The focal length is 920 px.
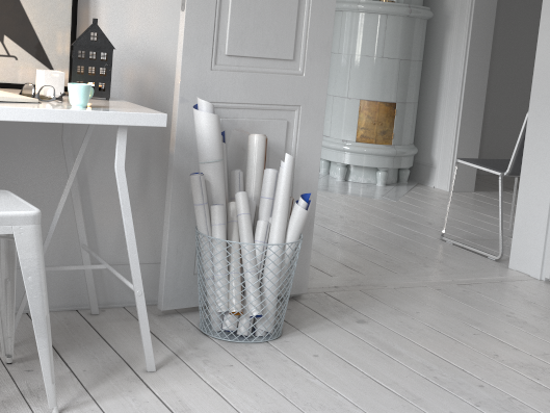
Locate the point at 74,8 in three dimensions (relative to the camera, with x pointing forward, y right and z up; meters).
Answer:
(3.01, -0.66, 0.65)

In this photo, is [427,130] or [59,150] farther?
[427,130]

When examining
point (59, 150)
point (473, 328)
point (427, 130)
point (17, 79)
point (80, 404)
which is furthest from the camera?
point (427, 130)

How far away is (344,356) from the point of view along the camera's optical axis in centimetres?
308

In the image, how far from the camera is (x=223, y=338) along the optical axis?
3.13 metres

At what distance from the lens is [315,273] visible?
4.13 m

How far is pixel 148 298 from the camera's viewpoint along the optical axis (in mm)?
3440

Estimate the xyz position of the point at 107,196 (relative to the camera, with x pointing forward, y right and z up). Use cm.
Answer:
(328, -59, 4)

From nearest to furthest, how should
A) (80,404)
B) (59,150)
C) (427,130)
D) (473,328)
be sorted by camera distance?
(80,404) < (59,150) < (473,328) < (427,130)

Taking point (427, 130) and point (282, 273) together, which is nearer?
point (282, 273)

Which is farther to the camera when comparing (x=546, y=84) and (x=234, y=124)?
(x=546, y=84)

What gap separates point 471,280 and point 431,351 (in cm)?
111

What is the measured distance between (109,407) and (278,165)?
4.19 ft

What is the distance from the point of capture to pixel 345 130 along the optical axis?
677 cm

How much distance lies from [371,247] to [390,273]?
1.65ft

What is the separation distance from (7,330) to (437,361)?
139 centimetres

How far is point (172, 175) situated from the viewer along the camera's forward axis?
321 cm

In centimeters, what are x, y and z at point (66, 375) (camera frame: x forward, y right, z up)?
(271, -60, -49)

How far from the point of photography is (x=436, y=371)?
9.87 ft

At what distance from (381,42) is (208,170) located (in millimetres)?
3747

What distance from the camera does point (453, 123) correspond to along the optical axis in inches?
268

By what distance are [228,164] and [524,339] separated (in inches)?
50.2

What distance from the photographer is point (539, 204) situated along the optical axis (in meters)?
4.37
